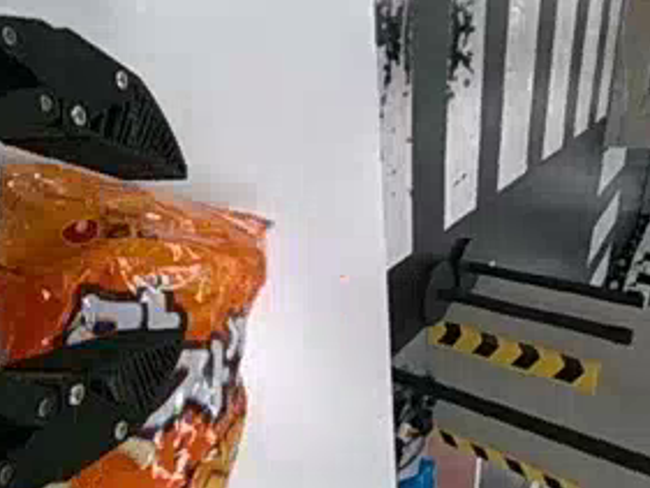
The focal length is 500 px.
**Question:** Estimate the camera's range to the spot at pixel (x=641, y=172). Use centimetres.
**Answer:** 940.6 cm

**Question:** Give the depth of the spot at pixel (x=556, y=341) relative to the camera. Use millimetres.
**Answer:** 2283 mm

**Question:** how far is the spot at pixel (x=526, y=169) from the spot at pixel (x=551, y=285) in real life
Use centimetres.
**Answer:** 116.4 cm

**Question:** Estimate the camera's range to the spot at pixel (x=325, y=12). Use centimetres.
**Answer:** 37.6 cm

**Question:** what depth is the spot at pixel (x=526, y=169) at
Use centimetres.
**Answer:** 336.1 cm

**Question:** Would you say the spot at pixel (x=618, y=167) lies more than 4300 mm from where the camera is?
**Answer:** yes

